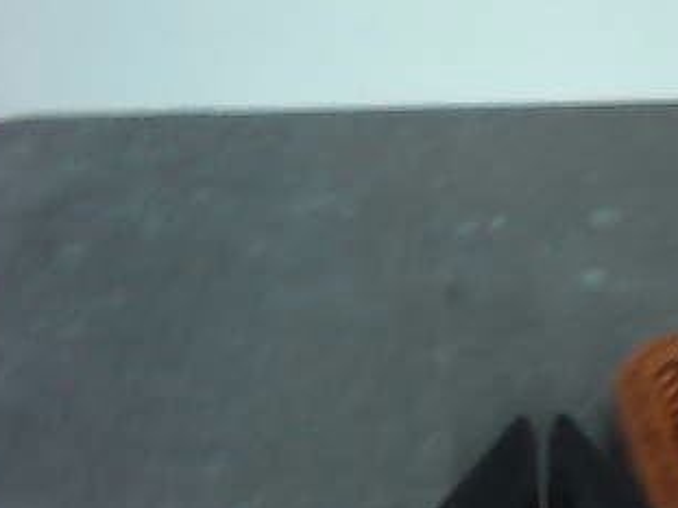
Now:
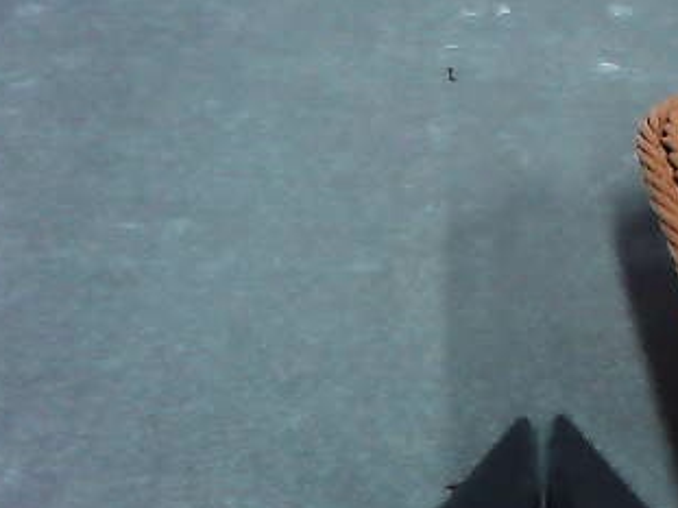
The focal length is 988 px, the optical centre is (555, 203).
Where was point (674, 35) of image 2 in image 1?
[653, 241]
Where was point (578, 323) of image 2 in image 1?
out of view
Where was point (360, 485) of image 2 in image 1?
out of view
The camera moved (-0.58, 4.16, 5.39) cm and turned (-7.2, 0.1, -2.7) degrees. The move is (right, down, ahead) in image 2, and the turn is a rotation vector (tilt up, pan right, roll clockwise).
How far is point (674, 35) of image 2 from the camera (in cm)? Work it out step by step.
Same point in image 1: (653, 241)
Lens distortion: small
Without the rotation = (653, 241) rotated by (7.2, -0.1, 2.7) degrees = (653, 121)
Disparity in y = 121 - 35 = 86 px
Pixels from centre = 121 - 203 = -82 px
Depth = (focal length × move down - pixels from centre × move ahead) / disparity = (988 × 4.16 - (-82) × 5.39) / 86 = (4110.08 - (-441.98)) / 86 = 4552.06 / 86 = 52.9 cm
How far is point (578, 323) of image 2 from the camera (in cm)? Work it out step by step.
Same point in image 1: out of view, so can't triangulate
Depth ≈ 32.9 cm
